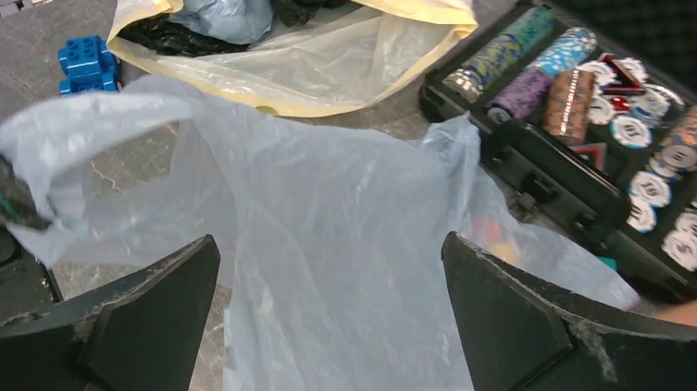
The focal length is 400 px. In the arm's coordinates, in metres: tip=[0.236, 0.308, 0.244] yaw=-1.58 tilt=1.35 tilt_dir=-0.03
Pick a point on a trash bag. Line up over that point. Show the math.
Trash bag: pixel (329, 204)
Going straight down, the gripper lands at: (314, 333)
Offset right in the image ≈ 0.013 m
Offset up in the image ≈ 0.121 m
Image right, in the arm's axes = (cos(yaw), sin(yaw)) = (cos(-1.58), sin(-1.58)) = (-0.009, -1.000)
Image up, in the arm's axes = (-sin(yaw), cos(yaw)) = (1.000, -0.009)
Move = offset right × image right + offset up × image up = 0.013 × (-0.009, -1.000) + 0.121 × (1.000, -0.009) = (0.121, -0.014) m
New position = tip + move = (0.236, 0.308) + (0.121, -0.014) = (0.357, 0.294) m
Distance to move = √(0.121² + (-0.014)²) = 0.122 m
Lined up already (within 0.02 m)? 0.122 ≥ 0.02, so no
